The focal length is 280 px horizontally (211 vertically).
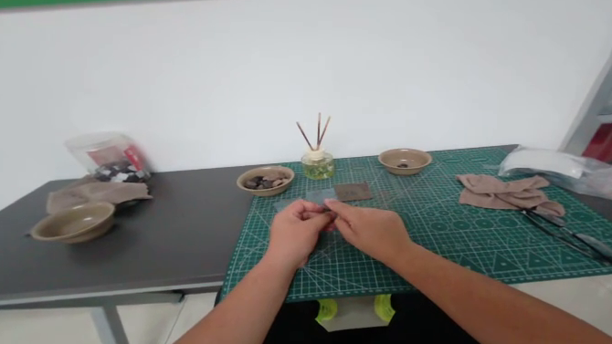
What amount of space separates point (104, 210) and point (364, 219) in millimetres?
476

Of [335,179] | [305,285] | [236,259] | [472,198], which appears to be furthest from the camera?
[335,179]

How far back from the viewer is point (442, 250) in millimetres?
390

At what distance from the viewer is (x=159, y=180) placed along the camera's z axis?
0.755 meters

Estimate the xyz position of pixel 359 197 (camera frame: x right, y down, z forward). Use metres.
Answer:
(0.107, 0.067, 0.546)

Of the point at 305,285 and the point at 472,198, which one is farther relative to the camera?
the point at 472,198

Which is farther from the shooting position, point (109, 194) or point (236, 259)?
point (109, 194)

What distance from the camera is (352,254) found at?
0.410 meters

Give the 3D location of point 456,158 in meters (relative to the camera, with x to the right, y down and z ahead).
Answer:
(0.362, -0.043, 0.643)

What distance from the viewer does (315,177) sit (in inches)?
24.55

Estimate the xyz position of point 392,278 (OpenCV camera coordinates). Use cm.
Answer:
(11.7, 18.9, 36.2)

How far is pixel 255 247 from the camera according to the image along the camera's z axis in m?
0.456

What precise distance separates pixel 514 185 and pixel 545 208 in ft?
0.246

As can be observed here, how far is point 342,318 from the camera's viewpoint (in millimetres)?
962

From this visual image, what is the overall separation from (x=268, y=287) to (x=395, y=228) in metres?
0.183

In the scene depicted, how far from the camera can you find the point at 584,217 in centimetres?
40.2

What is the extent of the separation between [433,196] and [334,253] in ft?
0.792

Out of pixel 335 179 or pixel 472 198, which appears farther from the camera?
pixel 335 179

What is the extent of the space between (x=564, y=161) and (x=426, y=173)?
0.263 m

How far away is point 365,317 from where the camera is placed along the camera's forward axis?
0.957 meters

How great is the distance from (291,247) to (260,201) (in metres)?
0.229

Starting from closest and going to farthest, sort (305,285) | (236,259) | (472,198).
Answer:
(305,285) < (236,259) < (472,198)

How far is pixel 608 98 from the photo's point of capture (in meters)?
0.565
